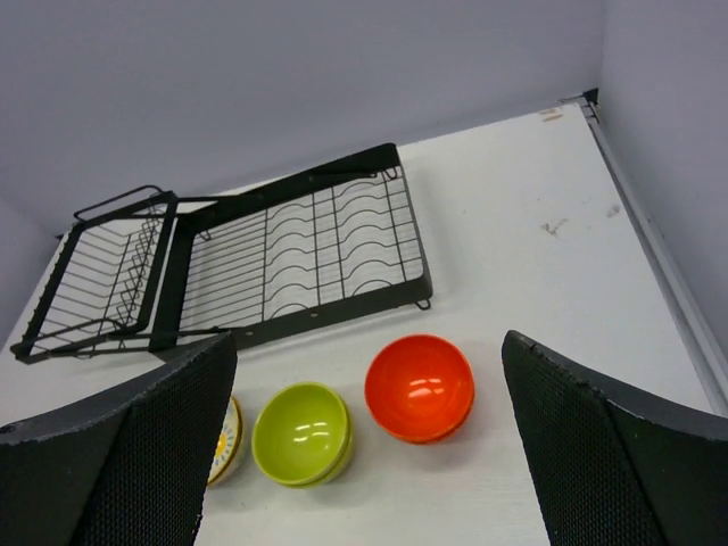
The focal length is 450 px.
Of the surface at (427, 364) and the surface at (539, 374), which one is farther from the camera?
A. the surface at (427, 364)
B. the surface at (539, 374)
A. the surface at (427, 364)
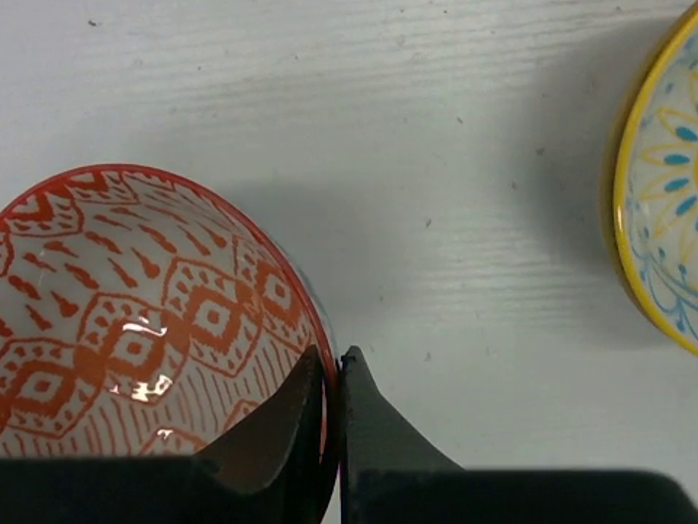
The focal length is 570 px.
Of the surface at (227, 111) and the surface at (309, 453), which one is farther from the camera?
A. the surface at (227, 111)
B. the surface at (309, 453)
A. the surface at (227, 111)
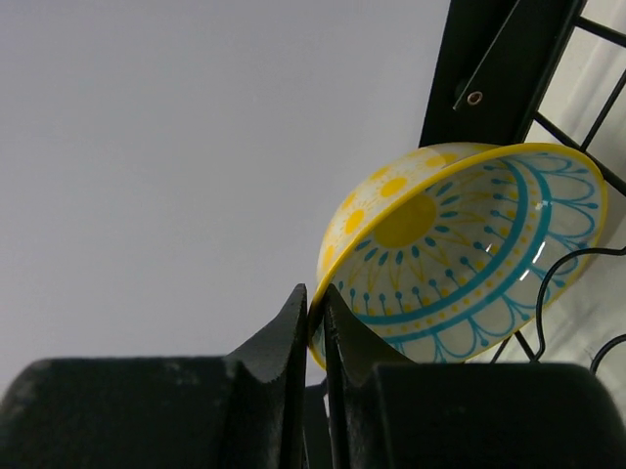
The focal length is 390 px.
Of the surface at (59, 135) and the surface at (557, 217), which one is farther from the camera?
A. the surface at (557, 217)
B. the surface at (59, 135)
B. the surface at (59, 135)
